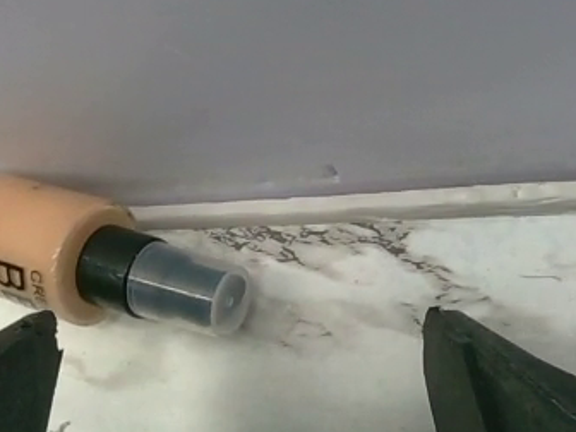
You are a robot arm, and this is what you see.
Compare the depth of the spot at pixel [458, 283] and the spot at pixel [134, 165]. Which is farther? spot at pixel [134, 165]
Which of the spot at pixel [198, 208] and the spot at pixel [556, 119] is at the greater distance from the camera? spot at pixel [198, 208]
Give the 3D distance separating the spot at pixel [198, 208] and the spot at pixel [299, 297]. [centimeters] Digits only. 4.5
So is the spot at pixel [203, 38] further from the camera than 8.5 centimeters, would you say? Yes
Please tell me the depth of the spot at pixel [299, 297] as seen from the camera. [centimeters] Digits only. 18.4
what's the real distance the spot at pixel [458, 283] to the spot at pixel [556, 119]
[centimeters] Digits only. 4.6
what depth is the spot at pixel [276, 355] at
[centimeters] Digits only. 18.1
